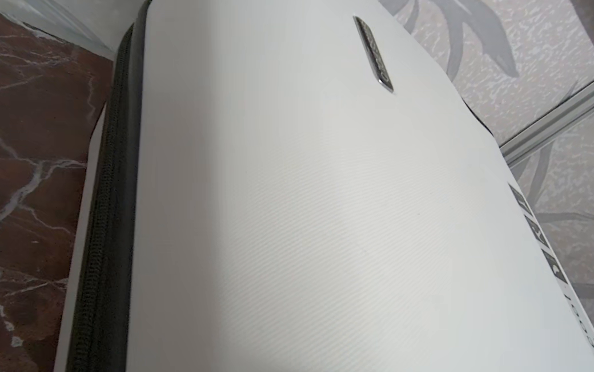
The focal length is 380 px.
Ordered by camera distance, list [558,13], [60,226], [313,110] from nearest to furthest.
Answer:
[313,110], [60,226], [558,13]

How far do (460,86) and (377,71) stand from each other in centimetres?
47.8

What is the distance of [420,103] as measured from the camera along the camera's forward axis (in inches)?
8.45

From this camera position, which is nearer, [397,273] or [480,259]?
[397,273]

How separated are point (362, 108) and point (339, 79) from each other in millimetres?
14

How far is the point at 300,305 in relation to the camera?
0.313ft

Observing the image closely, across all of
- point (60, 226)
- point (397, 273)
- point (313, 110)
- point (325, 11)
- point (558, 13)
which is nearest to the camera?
point (397, 273)

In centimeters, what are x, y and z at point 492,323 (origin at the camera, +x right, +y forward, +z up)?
(7.7, 14.2, -5.0)

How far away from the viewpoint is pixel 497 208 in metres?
0.217

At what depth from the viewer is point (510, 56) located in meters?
0.581

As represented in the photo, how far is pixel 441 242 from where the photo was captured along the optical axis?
0.147m

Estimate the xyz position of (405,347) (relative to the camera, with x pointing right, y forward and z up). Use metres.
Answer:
(0.030, 0.100, -0.042)

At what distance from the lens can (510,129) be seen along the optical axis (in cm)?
72.0

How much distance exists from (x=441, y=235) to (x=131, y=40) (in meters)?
0.157

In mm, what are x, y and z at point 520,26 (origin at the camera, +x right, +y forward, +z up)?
(312, 543, 204)

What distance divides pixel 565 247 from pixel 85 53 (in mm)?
750

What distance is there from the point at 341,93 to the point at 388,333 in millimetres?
91

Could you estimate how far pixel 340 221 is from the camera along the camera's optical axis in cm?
11.2

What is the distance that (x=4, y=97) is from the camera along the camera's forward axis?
309mm

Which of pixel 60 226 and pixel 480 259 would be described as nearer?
pixel 480 259

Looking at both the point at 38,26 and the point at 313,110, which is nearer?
the point at 313,110

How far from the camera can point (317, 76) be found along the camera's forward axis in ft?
0.495

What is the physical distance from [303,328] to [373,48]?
0.503 feet
